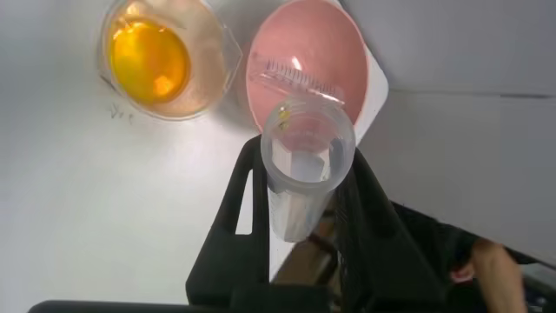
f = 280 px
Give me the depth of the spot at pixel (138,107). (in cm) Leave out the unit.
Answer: 26.3
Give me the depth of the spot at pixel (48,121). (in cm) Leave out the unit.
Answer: 23.0
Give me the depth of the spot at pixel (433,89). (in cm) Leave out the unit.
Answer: 40.1
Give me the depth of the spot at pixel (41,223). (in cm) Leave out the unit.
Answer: 24.3
